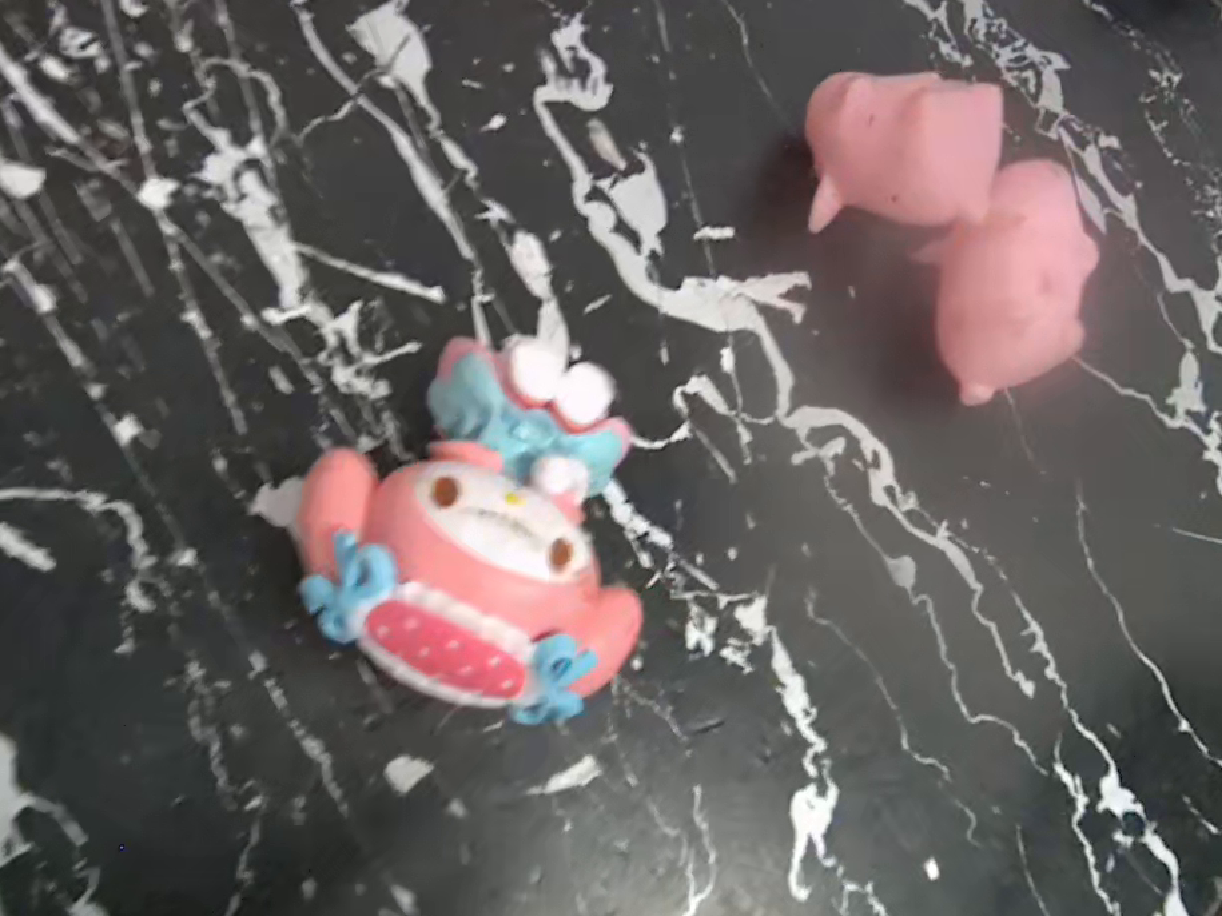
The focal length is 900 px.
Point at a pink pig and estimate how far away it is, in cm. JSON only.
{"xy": [903, 136], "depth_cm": 18.8}
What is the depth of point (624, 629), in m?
0.15
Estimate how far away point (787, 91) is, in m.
0.22
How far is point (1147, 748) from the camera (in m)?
0.21
